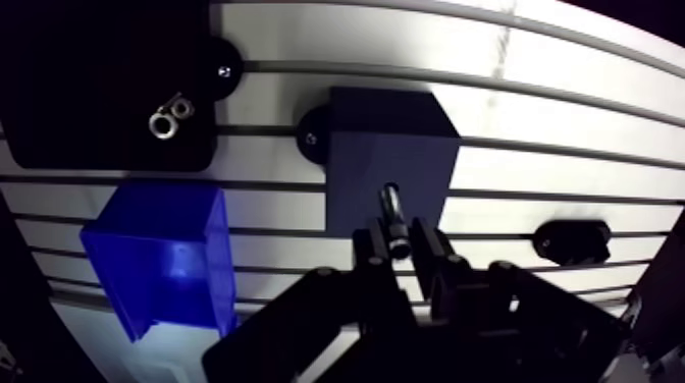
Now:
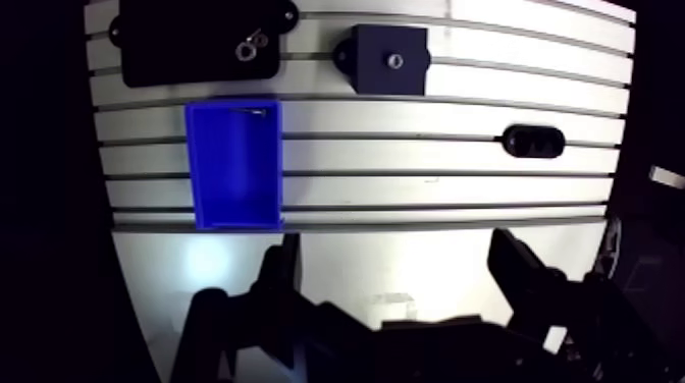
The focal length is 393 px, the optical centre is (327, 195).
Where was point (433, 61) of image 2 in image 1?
[465, 143]
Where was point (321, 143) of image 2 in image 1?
[284, 240]
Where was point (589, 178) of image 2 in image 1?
[623, 266]
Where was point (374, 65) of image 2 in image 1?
[360, 197]
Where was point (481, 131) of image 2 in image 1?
[508, 229]
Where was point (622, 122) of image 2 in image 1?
[679, 208]
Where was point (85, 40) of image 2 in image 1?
out of view
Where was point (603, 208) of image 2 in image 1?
[628, 291]
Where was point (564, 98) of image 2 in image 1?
[626, 187]
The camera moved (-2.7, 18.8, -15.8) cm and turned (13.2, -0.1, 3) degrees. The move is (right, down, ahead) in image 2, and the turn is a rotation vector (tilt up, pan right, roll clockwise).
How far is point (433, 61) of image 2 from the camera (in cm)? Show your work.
Same point in image 1: (465, 143)
Lens distortion: too large to triangulate
Depth by eye ~ 45.9 cm
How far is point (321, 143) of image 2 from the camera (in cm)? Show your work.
Same point in image 1: (284, 240)
Lens distortion: small
With the camera's turn undone = (284, 240) rotated by (-13.2, 0.1, -3) degrees = (287, 338)
Parallax in y = 338 - 143 = 195 px
Pixels from centre = 338 - 195 = 143 px
Depth = (focal length * move down - pixels from centre * move ahead) / parallax = (393 * 18.8 - 143 * (-15.8)) / 195 = (7388.4 - (-2259.4)) / 195 = 9647.8 / 195 = 49.5 cm
